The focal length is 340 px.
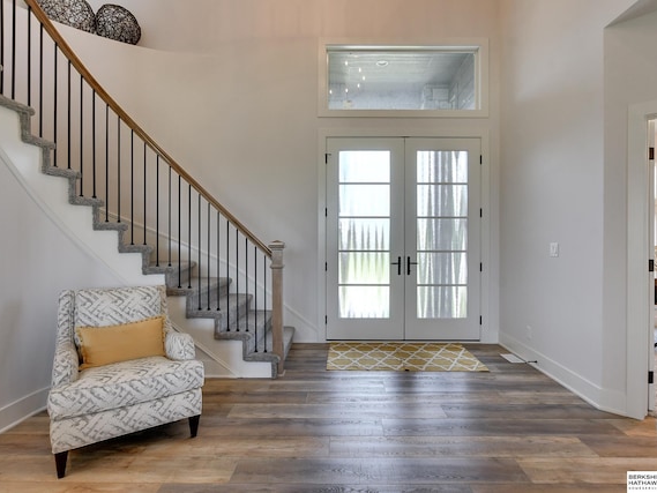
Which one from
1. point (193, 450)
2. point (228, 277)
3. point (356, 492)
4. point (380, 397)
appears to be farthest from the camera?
point (228, 277)

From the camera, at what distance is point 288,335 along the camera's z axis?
12.3 ft

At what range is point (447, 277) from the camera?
4.03 metres

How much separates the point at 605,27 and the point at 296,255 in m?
3.37

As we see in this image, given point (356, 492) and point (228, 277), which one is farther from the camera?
point (228, 277)

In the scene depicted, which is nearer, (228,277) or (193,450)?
(193,450)

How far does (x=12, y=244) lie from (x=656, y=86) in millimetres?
4544

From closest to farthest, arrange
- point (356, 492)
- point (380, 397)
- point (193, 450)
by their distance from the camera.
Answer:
point (356, 492) < point (193, 450) < point (380, 397)

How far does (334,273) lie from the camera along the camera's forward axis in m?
4.05

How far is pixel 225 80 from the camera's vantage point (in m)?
4.05

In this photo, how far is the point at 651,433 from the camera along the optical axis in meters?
2.13

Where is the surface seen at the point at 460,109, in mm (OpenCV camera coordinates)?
(1614, -1679, 4112)

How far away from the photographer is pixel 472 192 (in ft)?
13.1

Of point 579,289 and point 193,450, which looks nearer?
point 193,450

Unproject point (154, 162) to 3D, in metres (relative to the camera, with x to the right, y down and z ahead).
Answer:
(-2.04, -0.99, 4.08)

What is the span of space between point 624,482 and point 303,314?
302 cm

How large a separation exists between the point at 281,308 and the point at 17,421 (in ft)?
6.32

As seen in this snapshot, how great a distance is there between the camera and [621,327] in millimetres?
2384

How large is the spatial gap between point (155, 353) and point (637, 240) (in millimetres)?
3452

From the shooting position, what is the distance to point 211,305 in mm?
3329

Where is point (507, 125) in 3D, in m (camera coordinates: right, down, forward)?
(2.03, -1.37, 3.79)

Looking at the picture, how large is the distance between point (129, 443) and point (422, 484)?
5.69 feet

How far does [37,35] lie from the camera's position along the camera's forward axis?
3.63 metres
